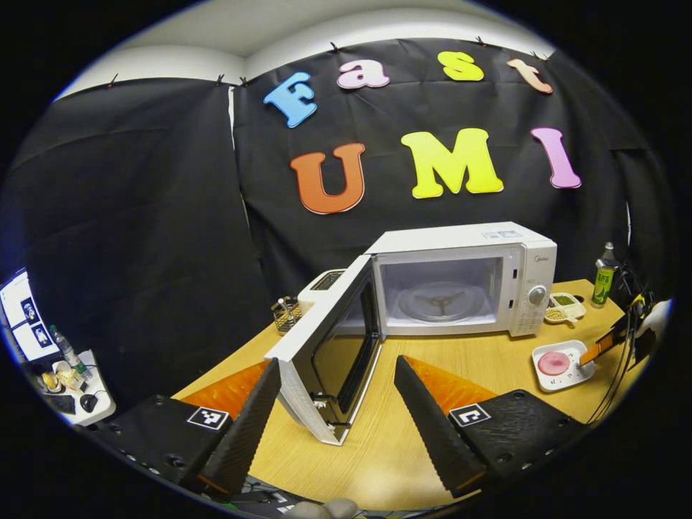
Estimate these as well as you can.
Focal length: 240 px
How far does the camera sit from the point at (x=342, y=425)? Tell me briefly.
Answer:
256mm from the camera.
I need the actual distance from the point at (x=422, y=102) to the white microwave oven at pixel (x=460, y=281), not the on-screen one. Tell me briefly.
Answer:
Best guess: 769mm.
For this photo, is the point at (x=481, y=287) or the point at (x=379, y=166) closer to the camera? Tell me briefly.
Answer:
The point at (x=481, y=287), I think.
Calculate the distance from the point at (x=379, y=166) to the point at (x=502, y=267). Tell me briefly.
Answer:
About 601mm.
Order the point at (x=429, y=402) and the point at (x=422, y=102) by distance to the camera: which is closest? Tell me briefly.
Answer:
Should be the point at (x=429, y=402).
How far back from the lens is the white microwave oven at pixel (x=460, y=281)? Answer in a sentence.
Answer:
It's about 627mm away.
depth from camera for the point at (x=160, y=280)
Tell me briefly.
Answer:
Maybe 683mm.
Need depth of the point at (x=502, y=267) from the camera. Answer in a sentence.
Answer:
I'd estimate 398mm.
